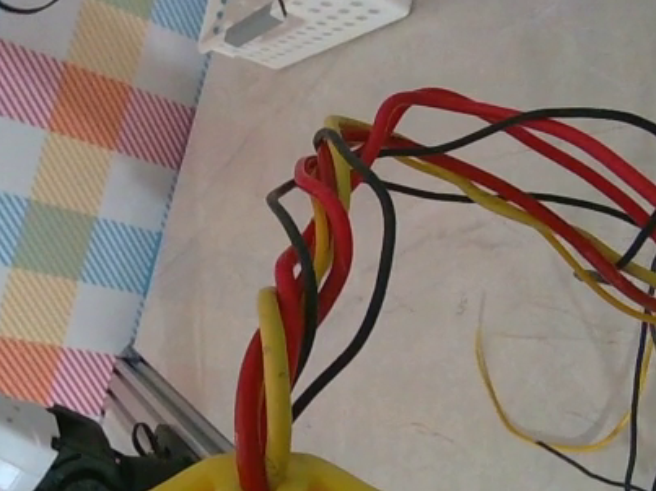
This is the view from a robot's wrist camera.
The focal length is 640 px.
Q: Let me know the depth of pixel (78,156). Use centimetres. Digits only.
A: 77.7
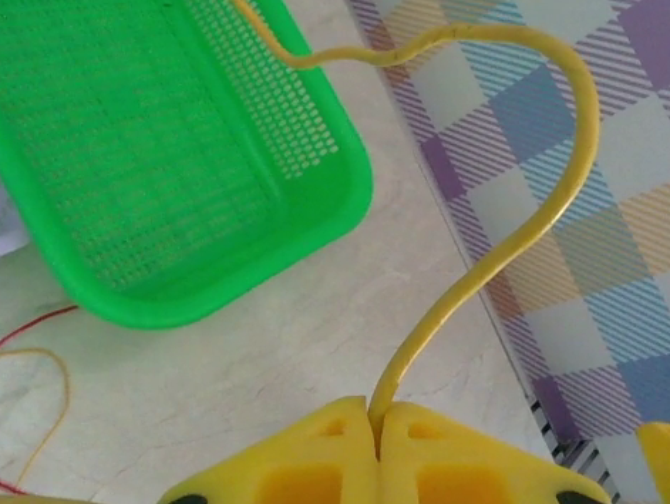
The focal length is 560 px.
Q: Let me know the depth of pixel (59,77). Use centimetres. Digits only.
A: 44.7
